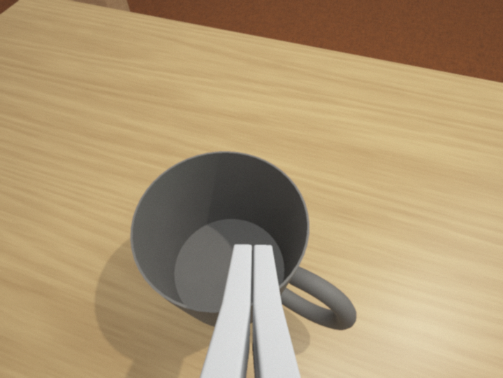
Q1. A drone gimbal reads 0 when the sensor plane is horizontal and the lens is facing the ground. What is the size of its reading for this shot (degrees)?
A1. 33

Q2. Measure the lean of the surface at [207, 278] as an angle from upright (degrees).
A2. 90

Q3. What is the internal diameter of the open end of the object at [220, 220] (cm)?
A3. 9

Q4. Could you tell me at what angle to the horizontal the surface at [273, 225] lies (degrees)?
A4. 84

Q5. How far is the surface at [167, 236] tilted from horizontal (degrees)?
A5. 84

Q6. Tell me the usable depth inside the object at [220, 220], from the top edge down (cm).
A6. 7

